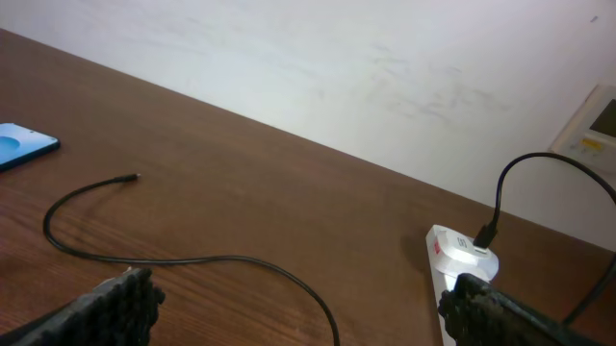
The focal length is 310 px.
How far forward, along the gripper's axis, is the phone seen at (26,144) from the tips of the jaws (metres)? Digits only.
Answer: 0.271
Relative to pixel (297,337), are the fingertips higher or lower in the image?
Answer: Higher.
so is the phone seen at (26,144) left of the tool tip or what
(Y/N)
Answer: Y.
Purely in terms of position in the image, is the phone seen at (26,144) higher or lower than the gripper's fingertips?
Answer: Higher.
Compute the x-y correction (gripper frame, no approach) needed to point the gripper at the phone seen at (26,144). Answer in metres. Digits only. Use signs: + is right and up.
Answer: -0.330, -0.051
